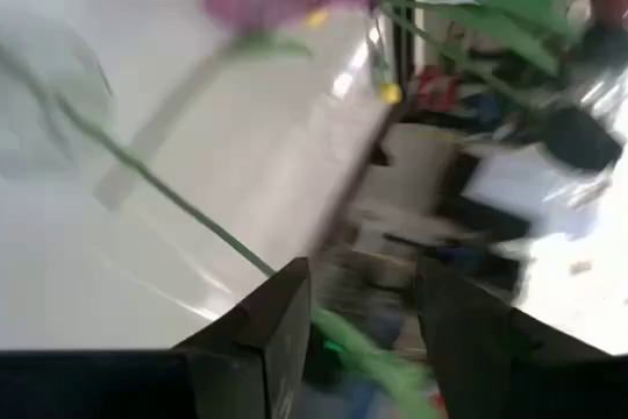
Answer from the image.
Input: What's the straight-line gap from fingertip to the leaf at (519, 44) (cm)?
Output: 26.2 centimetres.
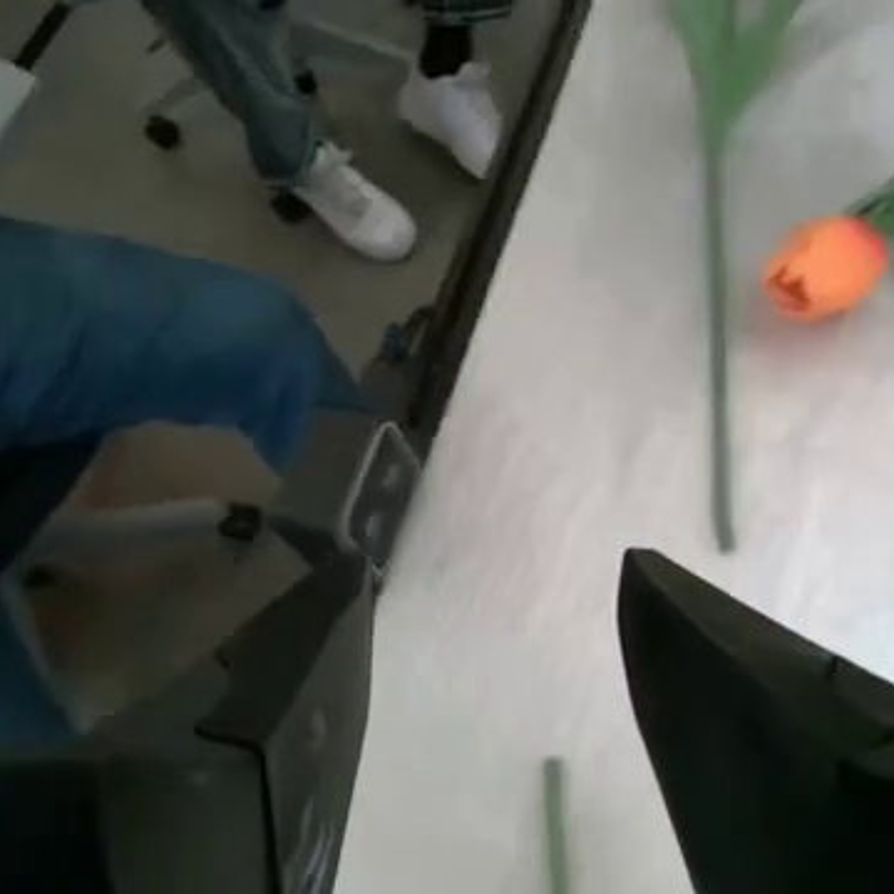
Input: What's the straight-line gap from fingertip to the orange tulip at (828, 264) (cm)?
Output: 21.6 centimetres.
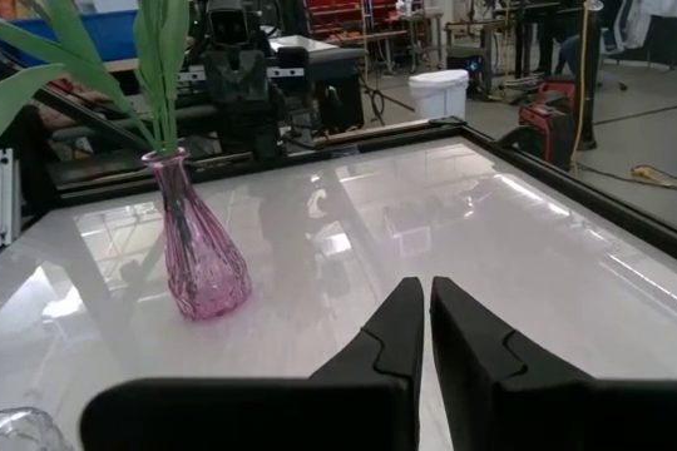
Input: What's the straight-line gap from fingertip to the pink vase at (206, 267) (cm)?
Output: 30.7 centimetres.
